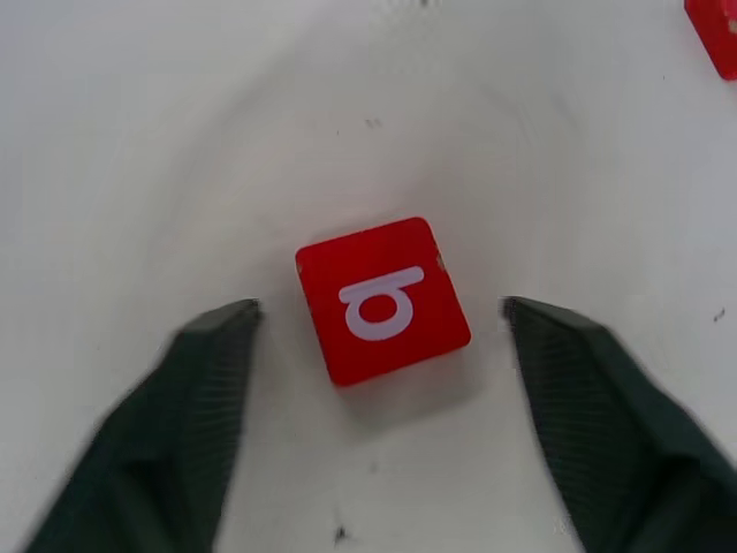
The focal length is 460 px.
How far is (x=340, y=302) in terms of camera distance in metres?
0.10

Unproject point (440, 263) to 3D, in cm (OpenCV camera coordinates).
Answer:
(1.7, -0.3, 10.0)

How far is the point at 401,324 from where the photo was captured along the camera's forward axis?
0.10m

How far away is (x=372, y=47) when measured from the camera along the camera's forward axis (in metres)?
0.13

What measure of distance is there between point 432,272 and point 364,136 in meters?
0.04

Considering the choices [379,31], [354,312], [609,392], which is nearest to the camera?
[609,392]

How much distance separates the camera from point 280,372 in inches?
3.96

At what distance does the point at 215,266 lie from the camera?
4.19 inches

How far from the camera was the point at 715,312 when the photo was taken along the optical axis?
11.6 cm

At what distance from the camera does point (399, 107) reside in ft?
0.41

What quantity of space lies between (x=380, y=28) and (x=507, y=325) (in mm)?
91

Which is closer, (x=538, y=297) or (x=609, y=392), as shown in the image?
(x=609, y=392)

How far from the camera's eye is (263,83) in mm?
121

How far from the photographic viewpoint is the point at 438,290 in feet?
0.32

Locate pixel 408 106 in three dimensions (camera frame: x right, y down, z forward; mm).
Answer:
(13, -47, 124)

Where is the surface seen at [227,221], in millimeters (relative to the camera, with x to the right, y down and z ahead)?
(-33, -13, 110)

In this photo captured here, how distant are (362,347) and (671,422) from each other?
54 millimetres

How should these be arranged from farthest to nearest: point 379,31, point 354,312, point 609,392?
point 379,31 > point 354,312 > point 609,392

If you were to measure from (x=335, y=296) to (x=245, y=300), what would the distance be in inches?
0.84

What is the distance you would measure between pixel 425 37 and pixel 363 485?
0.12 metres

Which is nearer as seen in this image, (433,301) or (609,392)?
(609,392)

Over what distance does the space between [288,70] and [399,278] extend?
0.07 meters
